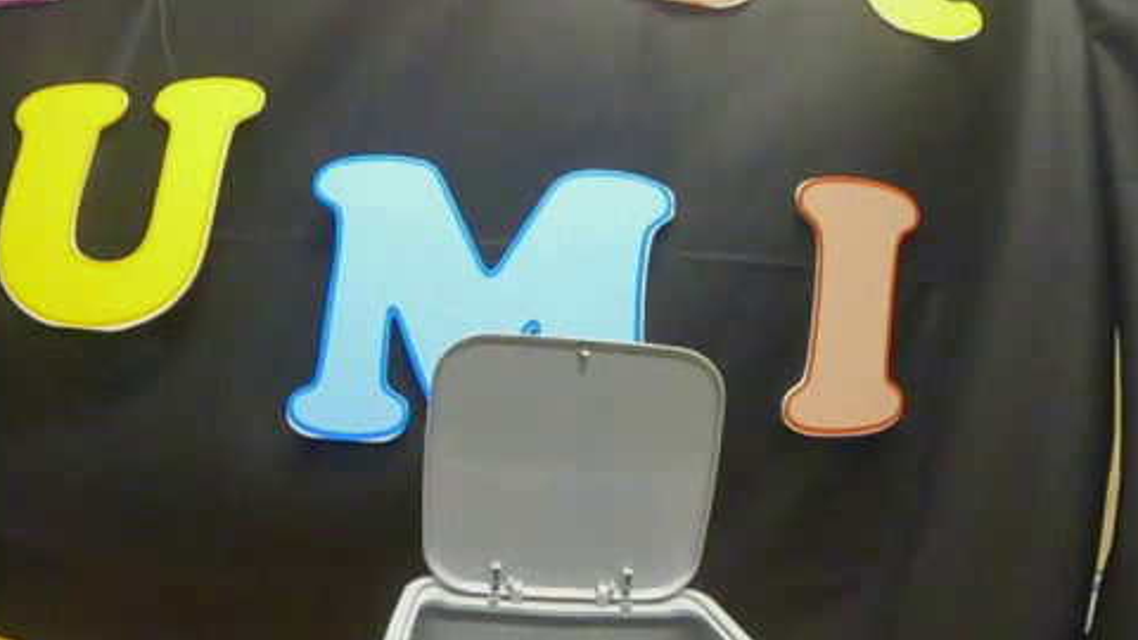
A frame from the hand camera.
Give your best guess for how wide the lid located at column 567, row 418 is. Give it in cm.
19 cm, roughly.
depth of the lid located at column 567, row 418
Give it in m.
0.47 m or so.
